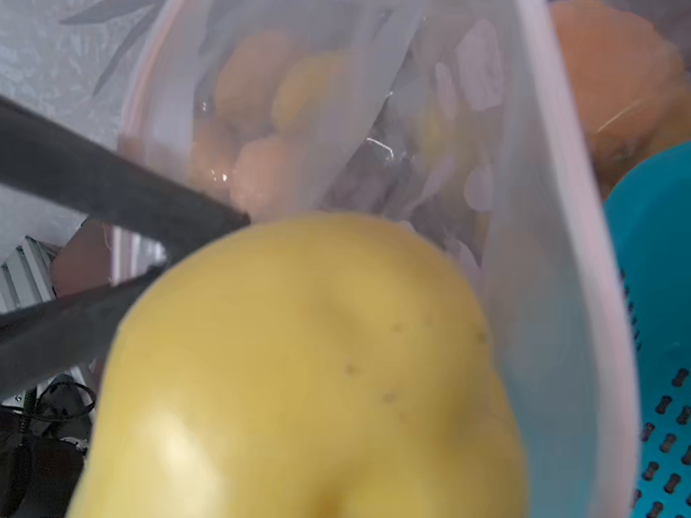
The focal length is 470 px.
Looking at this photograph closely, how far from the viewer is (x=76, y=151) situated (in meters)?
0.075

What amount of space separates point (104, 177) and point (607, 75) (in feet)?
0.704

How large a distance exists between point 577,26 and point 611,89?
0.114ft

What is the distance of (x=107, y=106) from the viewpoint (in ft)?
1.789

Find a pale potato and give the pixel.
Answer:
[291, 478]

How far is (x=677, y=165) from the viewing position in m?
0.204

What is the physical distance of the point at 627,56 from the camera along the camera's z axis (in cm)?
22.5

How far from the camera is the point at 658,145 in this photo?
0.750 feet

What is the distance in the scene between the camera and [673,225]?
216 mm

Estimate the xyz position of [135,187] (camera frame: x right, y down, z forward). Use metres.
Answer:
(-0.036, -0.011, 0.079)

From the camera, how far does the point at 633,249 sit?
208 mm

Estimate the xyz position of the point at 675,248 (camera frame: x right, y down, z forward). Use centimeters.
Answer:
(13.4, -0.2, 22.4)

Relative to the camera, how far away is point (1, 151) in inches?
2.71

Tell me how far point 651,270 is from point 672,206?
0.028 m
